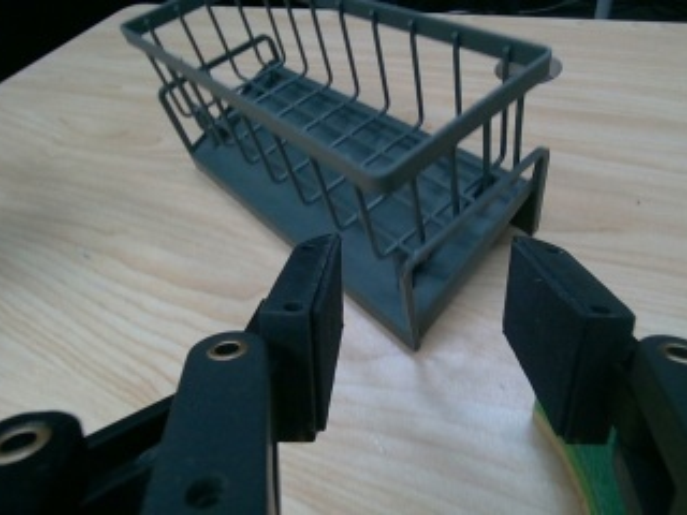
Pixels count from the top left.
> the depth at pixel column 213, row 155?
32.8 centimeters
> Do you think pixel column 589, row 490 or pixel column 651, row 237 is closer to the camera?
pixel column 589, row 490
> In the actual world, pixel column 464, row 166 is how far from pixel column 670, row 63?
19.9 centimeters
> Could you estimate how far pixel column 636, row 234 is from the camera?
22.5 centimeters
